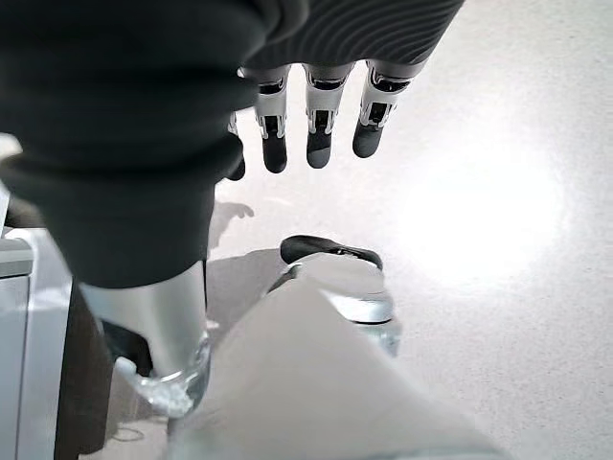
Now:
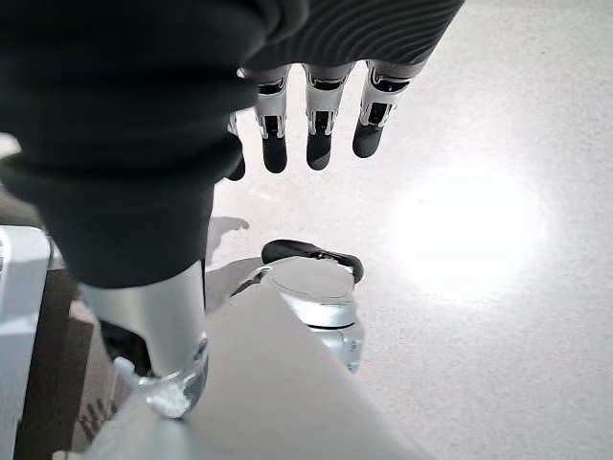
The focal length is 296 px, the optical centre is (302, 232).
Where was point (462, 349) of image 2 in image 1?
[482, 342]
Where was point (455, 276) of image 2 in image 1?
[476, 270]
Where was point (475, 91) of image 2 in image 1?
[498, 79]
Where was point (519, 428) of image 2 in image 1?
[538, 419]
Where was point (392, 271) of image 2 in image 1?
[411, 266]
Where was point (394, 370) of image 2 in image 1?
[413, 363]
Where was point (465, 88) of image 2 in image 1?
[488, 76]
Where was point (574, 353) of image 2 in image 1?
[595, 346]
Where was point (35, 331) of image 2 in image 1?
[66, 328]
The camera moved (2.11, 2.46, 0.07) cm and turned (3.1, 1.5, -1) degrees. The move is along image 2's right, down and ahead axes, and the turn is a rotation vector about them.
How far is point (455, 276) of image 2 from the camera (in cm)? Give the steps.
Same point in image 1: (476, 270)
Lens distortion: small
With the camera's turn undone = (476, 270) rotated by (-3.1, -1.5, 1) degrees = (466, 289)
Parallax in y = 289 - 276 = 13 px
Pixels from centre = 289 - 232 = 57 px
Depth = (focal length × move down - pixels from centre × move ahead) / parallax = (296 × 2.46 - 57 × 0.07) / 13 = (728.16 - 3.99) / 13 = 724.17 / 13 = 55.7 cm
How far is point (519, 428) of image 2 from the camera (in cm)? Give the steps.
Same point in image 1: (538, 419)
Lens distortion: small
With the camera's turn undone = (538, 419) rotated by (-3.1, -1.5, 1) degrees = (530, 442)
Parallax in y = 442 - 428 = 14 px
Pixels from centre = 442 - 232 = 210 px
Depth = (focal length × move down - pixels from centre × move ahead) / parallax = (296 × 2.46 - 210 × 0.07) / 14 = (728.16 - 14.7) / 14 = 713.46 / 14 = 51.0 cm
